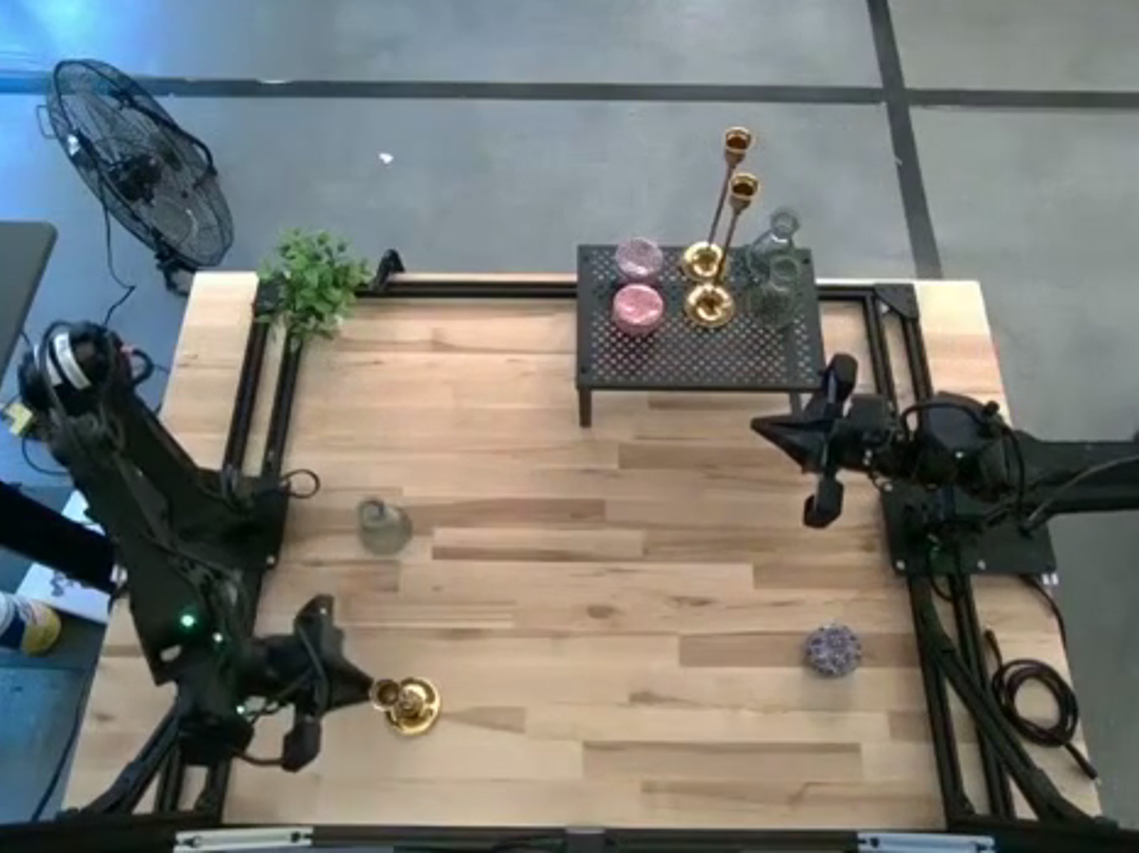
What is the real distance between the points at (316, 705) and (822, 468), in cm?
57.9
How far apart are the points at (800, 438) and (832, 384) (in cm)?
8.3
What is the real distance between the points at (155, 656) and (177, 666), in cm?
3.0
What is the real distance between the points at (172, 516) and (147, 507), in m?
0.185
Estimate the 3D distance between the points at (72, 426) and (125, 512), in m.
0.087
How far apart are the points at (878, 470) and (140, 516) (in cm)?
72.2
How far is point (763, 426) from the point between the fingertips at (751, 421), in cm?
1.6
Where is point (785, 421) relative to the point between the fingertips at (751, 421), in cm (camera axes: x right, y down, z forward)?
3.4, 0.0, -1.2
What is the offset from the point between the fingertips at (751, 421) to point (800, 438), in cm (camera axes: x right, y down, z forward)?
4.6, 1.8, -2.4
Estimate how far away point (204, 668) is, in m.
0.717
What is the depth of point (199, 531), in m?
0.903
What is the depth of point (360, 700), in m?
0.848
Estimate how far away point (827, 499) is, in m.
0.785
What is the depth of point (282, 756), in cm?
76.7
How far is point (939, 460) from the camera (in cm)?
76.9
